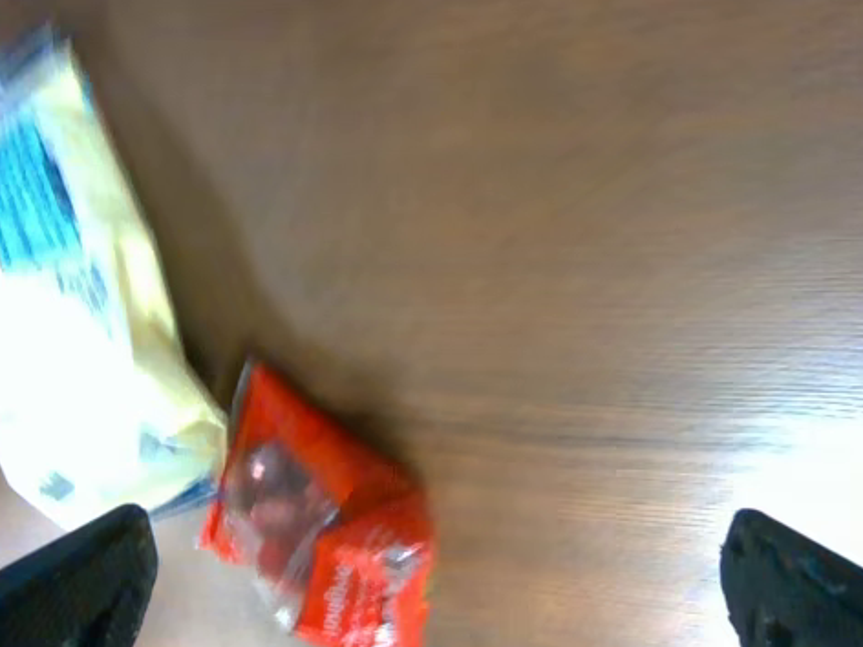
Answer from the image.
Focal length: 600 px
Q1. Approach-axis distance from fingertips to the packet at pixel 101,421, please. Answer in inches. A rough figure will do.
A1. About 6 in.

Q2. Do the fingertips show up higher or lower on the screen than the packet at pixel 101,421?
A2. Lower.

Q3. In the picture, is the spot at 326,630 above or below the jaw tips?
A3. Below.

